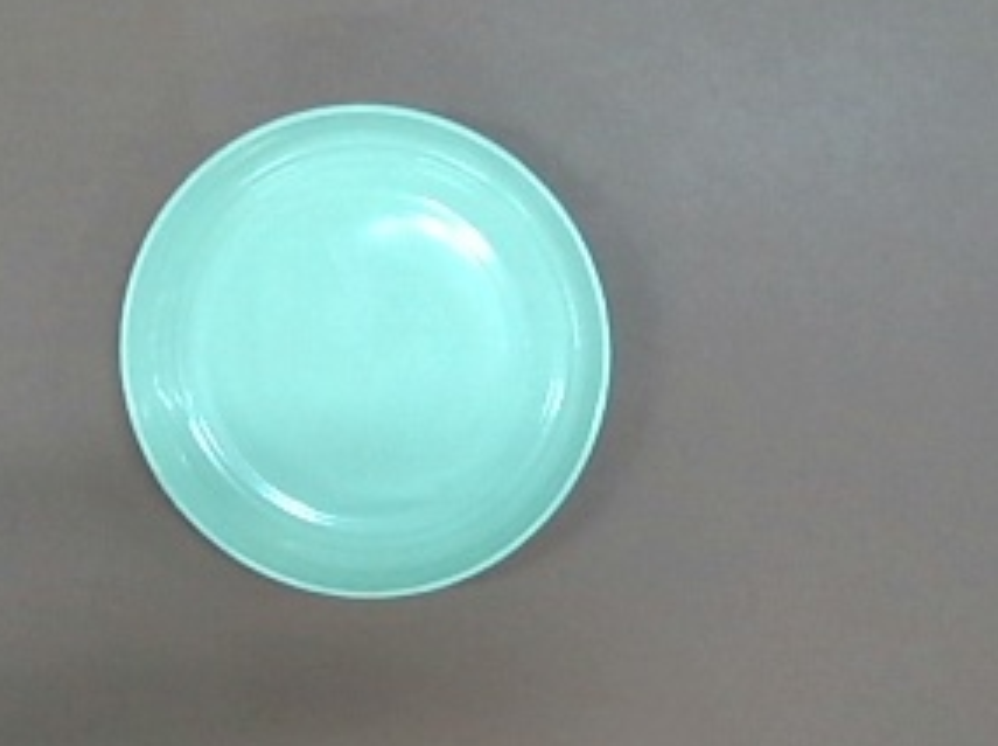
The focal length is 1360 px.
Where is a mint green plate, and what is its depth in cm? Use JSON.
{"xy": [365, 351], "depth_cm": 56.8}
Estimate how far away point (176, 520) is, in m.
0.588
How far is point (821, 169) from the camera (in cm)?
55.2
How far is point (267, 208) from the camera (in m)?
0.557
